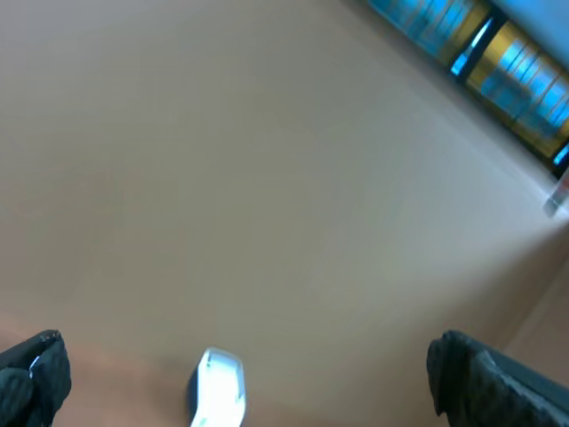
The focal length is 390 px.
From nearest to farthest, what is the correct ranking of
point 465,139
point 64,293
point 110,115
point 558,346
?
point 110,115, point 64,293, point 465,139, point 558,346

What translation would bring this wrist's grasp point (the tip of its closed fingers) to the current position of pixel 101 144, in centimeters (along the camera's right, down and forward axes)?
(-29.8, -14.9, 52.3)

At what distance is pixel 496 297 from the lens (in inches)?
39.52

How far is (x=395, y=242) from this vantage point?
2.821ft

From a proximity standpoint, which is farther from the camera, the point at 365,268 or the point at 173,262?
the point at 365,268

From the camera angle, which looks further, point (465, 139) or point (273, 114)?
point (465, 139)

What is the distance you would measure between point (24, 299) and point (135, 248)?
0.214 m

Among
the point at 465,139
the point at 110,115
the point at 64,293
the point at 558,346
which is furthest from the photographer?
the point at 558,346

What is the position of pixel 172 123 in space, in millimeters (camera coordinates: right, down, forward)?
(-193, -153, 646)

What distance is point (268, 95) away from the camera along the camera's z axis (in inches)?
26.89

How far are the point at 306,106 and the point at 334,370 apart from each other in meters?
0.605

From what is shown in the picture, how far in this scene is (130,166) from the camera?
644 millimetres

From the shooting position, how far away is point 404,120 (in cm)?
78.2

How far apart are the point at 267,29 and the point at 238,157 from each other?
0.729 feet

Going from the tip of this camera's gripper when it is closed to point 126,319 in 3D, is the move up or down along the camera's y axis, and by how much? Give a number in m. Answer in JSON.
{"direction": "down", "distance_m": 0.170}

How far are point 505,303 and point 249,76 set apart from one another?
2.812 ft

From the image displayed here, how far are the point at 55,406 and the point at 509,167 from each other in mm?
996

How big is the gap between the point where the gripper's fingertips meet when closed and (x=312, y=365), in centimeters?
85.5

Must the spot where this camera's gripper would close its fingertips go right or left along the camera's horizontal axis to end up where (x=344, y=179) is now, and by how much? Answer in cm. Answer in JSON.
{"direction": "right", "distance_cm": 12.5}

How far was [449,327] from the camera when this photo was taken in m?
0.989

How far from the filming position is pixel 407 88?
0.764m

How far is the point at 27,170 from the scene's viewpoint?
593 mm

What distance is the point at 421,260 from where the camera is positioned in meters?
0.897

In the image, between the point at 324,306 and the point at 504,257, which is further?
the point at 504,257

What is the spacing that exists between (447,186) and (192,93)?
1.876ft

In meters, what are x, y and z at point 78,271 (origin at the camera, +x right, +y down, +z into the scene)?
(-0.371, 0.104, 0.663)

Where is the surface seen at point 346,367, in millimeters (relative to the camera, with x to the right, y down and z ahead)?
(145, 363, 919)
